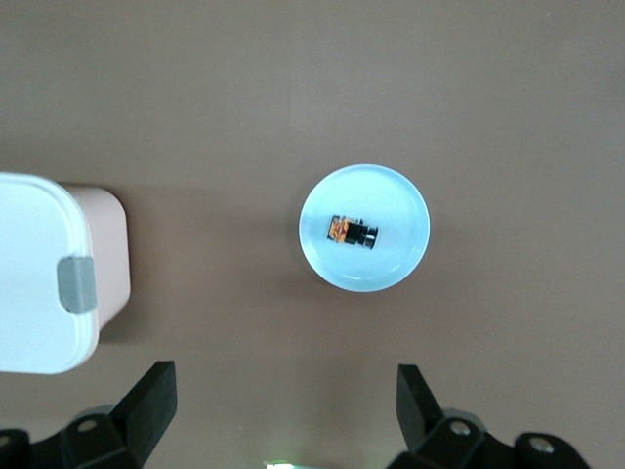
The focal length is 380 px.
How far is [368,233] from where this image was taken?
1.713 feet

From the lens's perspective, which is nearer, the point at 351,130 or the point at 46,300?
the point at 46,300

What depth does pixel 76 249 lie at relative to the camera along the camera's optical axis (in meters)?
0.419

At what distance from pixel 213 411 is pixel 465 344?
0.429m

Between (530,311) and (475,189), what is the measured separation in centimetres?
21.1

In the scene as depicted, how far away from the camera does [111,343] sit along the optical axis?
0.616 m

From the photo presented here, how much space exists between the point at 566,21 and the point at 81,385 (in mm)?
910

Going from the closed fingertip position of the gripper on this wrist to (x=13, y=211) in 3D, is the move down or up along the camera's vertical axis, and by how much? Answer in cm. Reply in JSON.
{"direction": "up", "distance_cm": 8.7}

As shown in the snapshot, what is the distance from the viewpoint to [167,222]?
56.7 cm

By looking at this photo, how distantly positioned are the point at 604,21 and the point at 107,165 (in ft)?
2.302

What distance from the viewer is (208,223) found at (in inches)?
22.22

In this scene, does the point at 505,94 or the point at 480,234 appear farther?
the point at 480,234

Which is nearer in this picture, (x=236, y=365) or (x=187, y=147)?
(x=187, y=147)

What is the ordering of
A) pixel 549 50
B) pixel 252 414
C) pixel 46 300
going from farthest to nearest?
pixel 252 414
pixel 549 50
pixel 46 300

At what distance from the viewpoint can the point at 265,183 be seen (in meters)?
0.548

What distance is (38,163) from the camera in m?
0.555

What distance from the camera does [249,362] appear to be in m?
0.612

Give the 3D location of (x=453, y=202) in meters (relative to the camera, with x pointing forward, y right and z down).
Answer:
(0.542, 0.199, -0.048)

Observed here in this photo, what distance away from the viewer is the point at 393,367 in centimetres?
60.3

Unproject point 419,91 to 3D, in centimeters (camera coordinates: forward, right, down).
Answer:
(51.1, 14.2, -19.6)

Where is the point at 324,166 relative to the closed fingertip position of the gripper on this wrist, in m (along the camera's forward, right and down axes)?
(0.375, 0.025, -0.159)

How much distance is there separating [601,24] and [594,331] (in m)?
0.433

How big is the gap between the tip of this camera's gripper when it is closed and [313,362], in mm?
467

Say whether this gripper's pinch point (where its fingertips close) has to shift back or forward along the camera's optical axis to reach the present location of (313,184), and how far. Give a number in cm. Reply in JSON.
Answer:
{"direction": "forward", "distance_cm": 38.2}

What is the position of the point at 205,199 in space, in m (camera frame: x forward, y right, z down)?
(0.557, -0.161, -0.053)

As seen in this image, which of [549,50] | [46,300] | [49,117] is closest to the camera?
[46,300]

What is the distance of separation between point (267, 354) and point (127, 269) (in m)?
0.252
